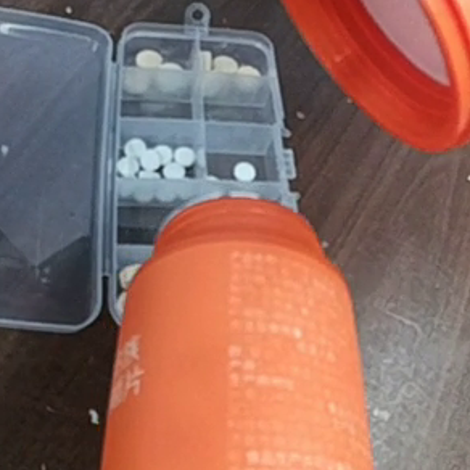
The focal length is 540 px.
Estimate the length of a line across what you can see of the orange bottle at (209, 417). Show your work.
Actual span ≈ 4.6 cm
Edge pixels: (108, 417), (366, 417)
Span in the image = 366 - 108 = 258 px
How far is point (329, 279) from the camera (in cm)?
10.6
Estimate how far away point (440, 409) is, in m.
0.192
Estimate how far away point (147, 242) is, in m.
0.190
